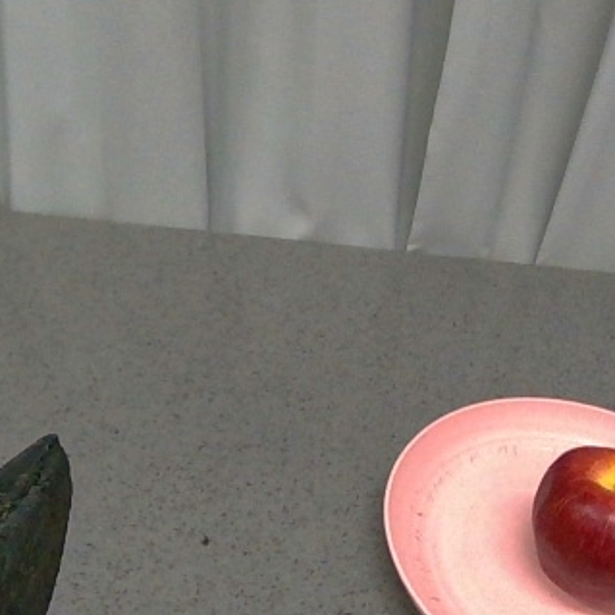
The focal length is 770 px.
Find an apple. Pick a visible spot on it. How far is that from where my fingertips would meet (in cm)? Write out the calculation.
Where the fingertips would meet: pixel (390, 464), depth ≈ 10.2 cm
Apple: pixel (608, 506), depth ≈ 38.6 cm
Ahead = object depth - fingertip depth = 38.6 - 10.2 = 28.4 cm
Right of the fingertips ≈ 13.9 cm
Down from the fingertips ≈ 7.3 cm
Straight-line distance = √(ahead² + right² + down²) = √(28.4² + 13.9² + 7.3²) = 32.5 cm
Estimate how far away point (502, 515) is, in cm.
46.7
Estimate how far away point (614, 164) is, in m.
0.687
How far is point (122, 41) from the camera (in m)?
0.682
